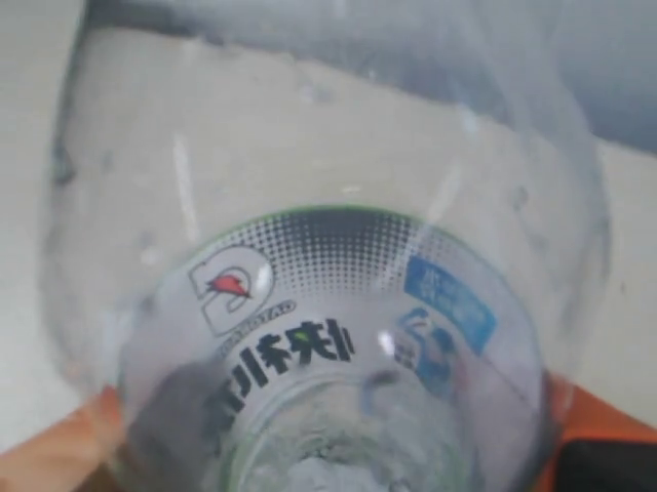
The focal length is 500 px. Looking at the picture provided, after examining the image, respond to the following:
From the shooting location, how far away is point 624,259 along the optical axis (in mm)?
497

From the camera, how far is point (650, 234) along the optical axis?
0.519 meters

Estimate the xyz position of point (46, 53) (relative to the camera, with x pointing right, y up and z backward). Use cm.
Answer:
(-38.4, 23.6, -70.1)

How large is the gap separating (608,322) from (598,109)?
26.4cm

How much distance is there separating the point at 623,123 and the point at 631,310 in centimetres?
23.8

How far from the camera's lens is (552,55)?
56.7 centimetres

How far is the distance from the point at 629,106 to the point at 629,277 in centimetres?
20.7

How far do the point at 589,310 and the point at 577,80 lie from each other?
269 millimetres

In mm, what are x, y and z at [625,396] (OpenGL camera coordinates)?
(239, -137, -408)

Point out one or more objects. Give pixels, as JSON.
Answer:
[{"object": "clear bottle", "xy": [329, 287]}]

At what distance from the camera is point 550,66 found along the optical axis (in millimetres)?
572

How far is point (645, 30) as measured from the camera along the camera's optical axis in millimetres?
507

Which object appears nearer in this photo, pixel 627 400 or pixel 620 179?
pixel 627 400

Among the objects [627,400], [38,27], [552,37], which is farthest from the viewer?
[38,27]

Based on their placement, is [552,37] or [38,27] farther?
[38,27]

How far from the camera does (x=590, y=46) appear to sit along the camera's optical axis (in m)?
0.542

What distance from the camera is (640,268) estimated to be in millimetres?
491

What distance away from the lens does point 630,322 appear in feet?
1.484
